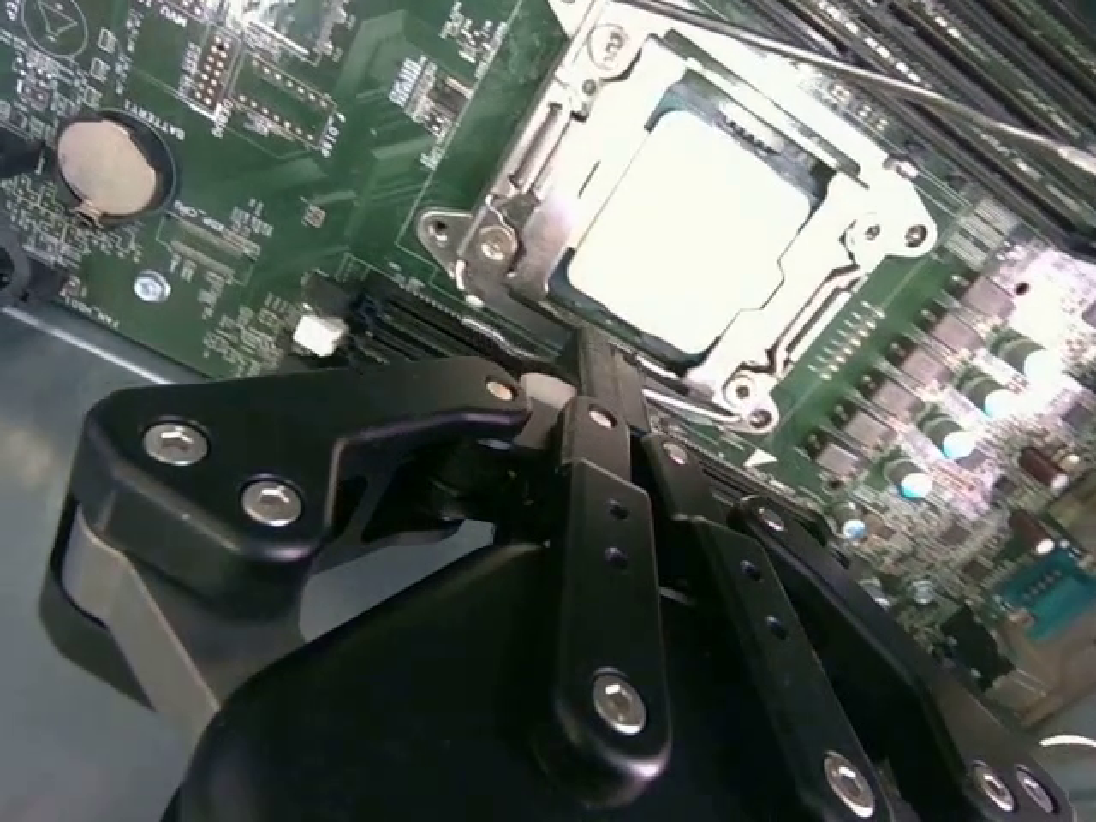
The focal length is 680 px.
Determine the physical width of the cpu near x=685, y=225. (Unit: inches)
1.7
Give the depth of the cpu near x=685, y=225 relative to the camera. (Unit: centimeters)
14.8
